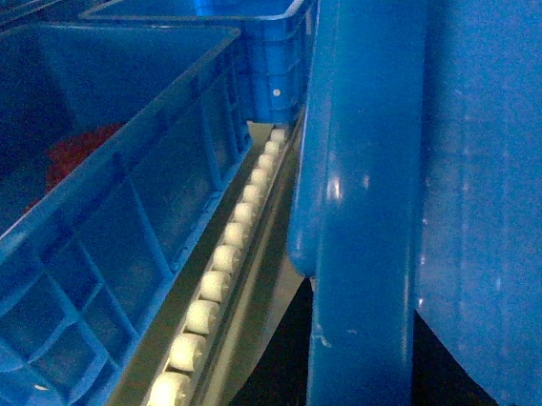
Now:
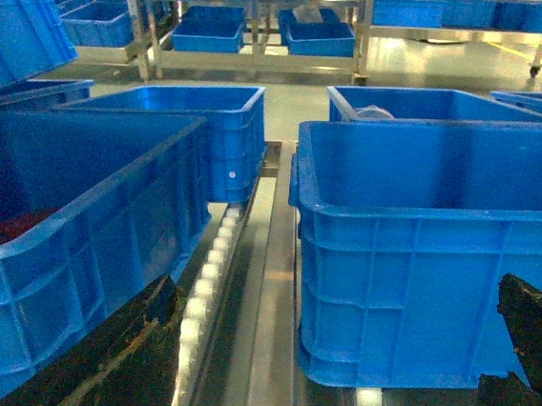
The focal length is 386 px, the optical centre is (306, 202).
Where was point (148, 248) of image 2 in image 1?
[165, 205]
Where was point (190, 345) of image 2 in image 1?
[211, 301]
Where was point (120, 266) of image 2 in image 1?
[125, 240]
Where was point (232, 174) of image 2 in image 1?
[276, 92]
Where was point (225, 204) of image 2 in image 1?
[270, 124]
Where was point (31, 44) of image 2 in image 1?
out of view
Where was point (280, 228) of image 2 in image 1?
hidden
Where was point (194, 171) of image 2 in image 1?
[225, 99]
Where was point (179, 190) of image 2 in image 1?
[205, 128]
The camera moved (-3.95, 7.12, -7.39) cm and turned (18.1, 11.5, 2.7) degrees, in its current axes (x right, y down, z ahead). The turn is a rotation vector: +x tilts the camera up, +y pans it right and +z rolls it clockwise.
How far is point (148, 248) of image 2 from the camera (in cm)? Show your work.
In image 1: (165, 205)
Lens distortion: small
Corrected for the turn = (165, 205) rotated by (-18.1, -11.5, -2.7) degrees = (59, 349)
Disparity in y = 349 - 248 = 101 px
Pixels from centre = 349 - 202 = 147 px
Depth = (focal length * move down - pixels from centre * move ahead) / disparity = (386 * 7.12 - 147 * (-7.39)) / 101 = (2748.32 - (-1086.33)) / 101 = 3834.65 / 101 = 38.0 cm
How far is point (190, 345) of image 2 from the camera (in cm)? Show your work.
In image 1: (211, 301)
Lens distortion: small
Corrected for the turn = (211, 301) rotated by (-18.1, -11.5, -2.7) degrees = (109, 471)
Disparity in y = 471 - 345 = 126 px
Pixels from centre = 471 - 202 = 269 px
Depth = (focal length * move down - pixels from centre * move ahead) / disparity = (386 * 7.12 - 269 * (-7.39)) / 126 = (2748.32 - (-1987.91)) / 126 = 4736.23 / 126 = 37.6 cm
